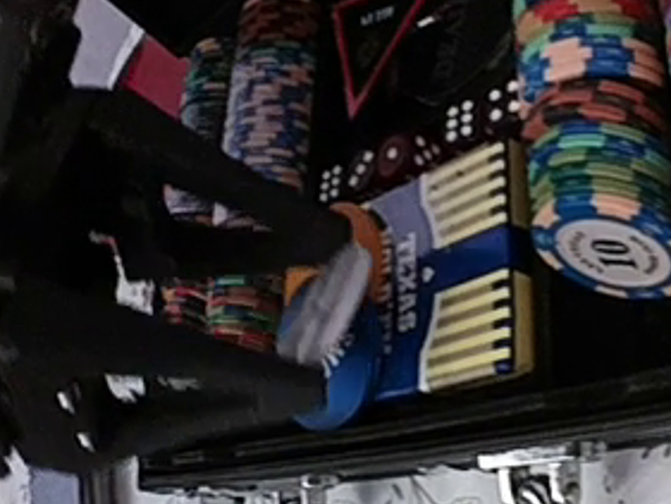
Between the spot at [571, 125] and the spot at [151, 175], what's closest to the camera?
The spot at [571, 125].
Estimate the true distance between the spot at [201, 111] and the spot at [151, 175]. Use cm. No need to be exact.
~13cm.
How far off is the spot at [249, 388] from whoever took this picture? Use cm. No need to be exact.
~19cm.
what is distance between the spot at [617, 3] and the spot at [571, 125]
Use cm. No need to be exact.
~4cm.
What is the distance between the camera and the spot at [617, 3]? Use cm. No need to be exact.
~18cm.
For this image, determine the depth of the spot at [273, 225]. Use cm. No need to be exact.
~22cm.
